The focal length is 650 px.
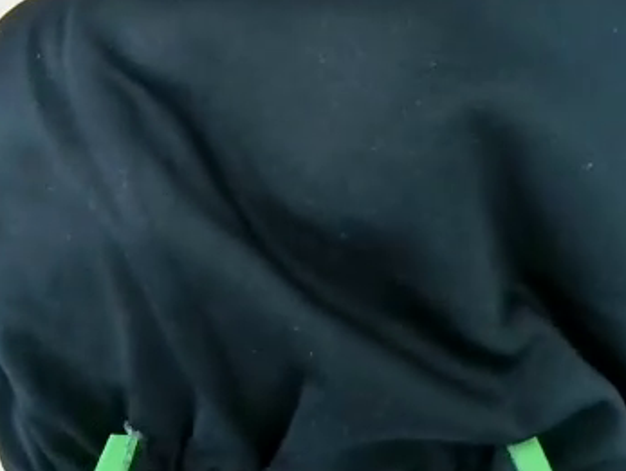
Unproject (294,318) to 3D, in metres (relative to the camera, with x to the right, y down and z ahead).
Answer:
(-0.003, 0.015, 0.119)

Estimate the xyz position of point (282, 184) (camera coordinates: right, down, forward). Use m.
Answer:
(-0.005, -0.009, 0.116)

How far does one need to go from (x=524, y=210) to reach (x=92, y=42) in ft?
0.276

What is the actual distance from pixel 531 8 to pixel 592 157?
29mm

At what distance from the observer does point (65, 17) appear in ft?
0.366

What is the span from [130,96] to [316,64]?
0.033 m

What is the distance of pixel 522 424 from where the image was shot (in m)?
0.121

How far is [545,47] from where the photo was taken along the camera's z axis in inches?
4.22

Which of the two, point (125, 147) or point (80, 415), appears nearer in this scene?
point (125, 147)

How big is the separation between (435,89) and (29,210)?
8.0 centimetres

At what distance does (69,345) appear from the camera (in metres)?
0.129

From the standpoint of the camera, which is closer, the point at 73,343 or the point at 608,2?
the point at 608,2

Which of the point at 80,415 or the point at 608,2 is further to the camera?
the point at 80,415

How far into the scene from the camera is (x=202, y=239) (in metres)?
0.116

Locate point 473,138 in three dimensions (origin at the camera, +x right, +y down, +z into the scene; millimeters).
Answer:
(28, -17, 111)

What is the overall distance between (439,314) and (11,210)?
86mm

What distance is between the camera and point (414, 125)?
0.363 ft

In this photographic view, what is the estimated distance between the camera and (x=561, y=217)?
115 millimetres

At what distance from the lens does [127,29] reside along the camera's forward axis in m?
0.109

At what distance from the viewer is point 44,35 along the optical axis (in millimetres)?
114

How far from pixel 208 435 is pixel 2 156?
70 millimetres
